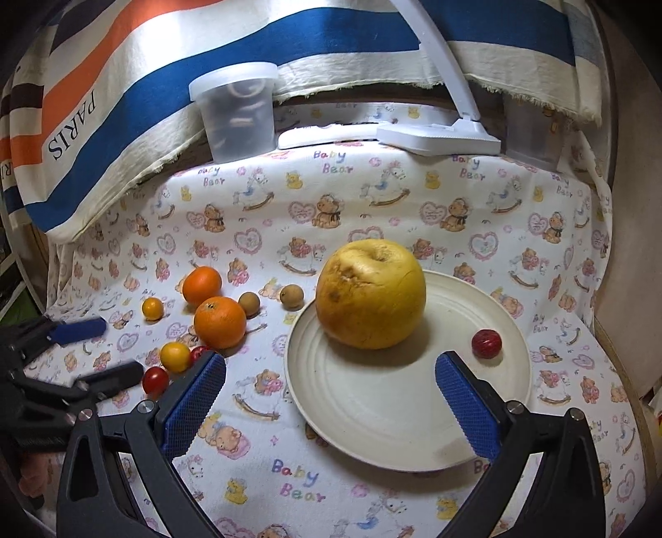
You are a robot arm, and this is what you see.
Query: Now determine: the spot at 317,363 or the spot at 124,310, which is farther from the camera?
Result: The spot at 124,310.
Query: Pick the farther one: the spot at 438,176 or the spot at 429,448.
Result: The spot at 438,176.
Query: Is the gap between the camera and the spot at 324,387 smaller than 7 cm? Yes or no?
Result: No.
Query: Is the spot at 233,310 or the spot at 247,480 the nearer one?
Result: The spot at 247,480.
Query: How far is the spot at 233,310 to the spot at 317,363? A rough figure will do.
Result: 9 cm.
